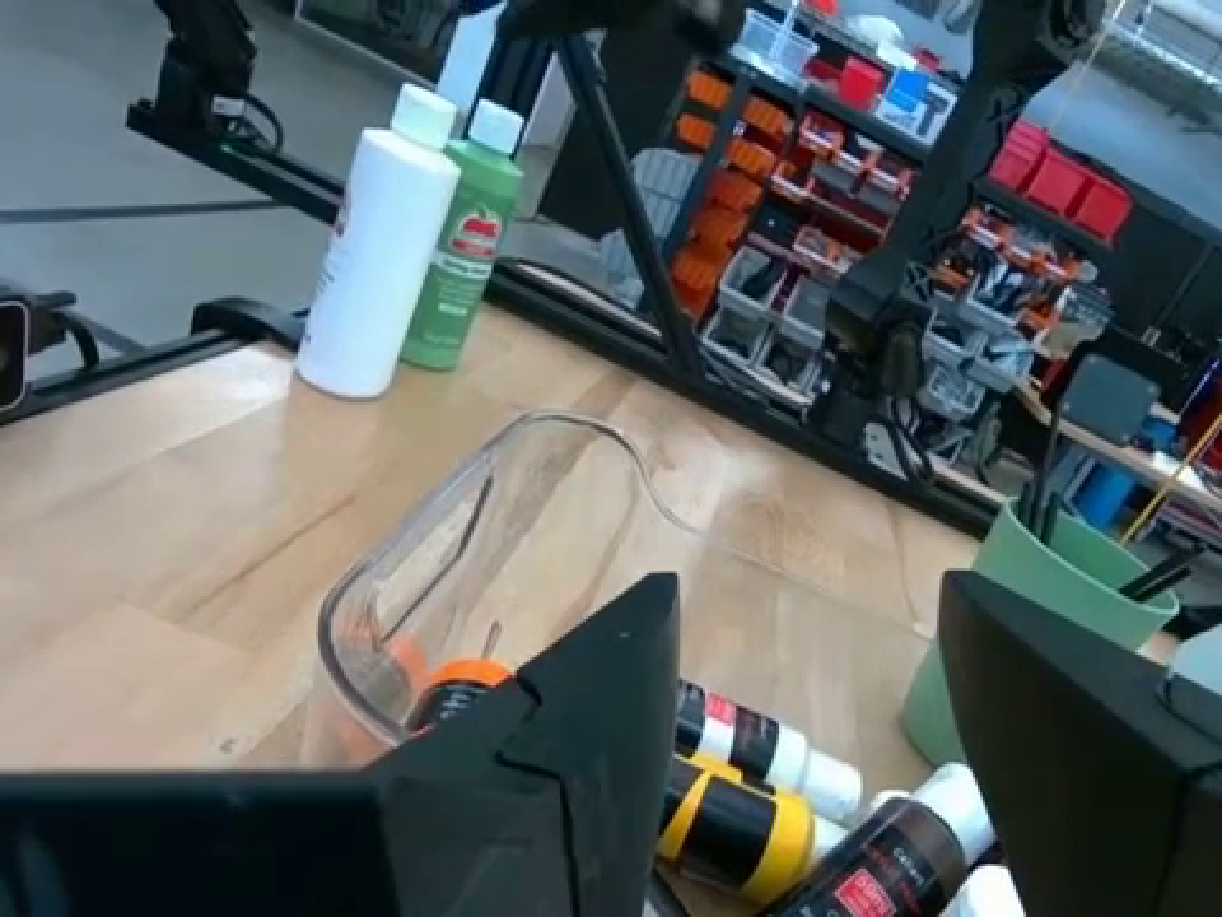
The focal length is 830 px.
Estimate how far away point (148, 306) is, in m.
2.058
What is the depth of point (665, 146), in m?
2.402
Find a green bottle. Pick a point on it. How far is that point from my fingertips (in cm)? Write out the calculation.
Where the fingertips would meet: at (808, 605), depth ≈ 10.9 cm
Green bottle: at (477, 243), depth ≈ 48.9 cm
Ahead = object depth - fingertip depth = 48.9 - 10.9 = 38.0 cm
Right of the fingertips ≈ -15.9 cm
Down from the fingertips ≈ -14.9 cm
Straight-line distance = √(ahead² + right² + down²) = √(38.0² + (-15.9)² + (-14.9)²) = 43.8 cm
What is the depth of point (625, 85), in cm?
326.1
